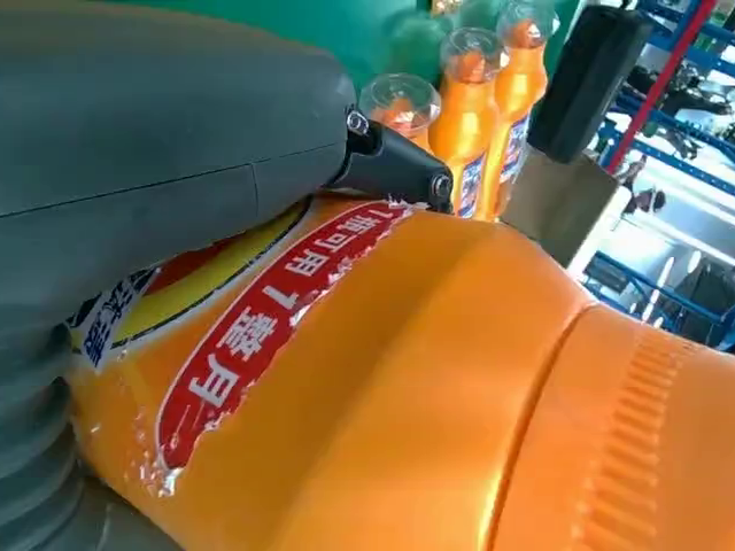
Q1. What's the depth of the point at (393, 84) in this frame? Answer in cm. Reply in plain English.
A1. Roughly 39 centimeters.

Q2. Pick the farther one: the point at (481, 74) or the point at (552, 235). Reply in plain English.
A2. The point at (552, 235) sits farther back.

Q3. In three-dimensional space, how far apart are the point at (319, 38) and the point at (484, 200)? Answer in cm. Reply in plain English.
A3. About 37 centimeters, straight-line.

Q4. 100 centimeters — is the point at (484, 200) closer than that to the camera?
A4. Yes

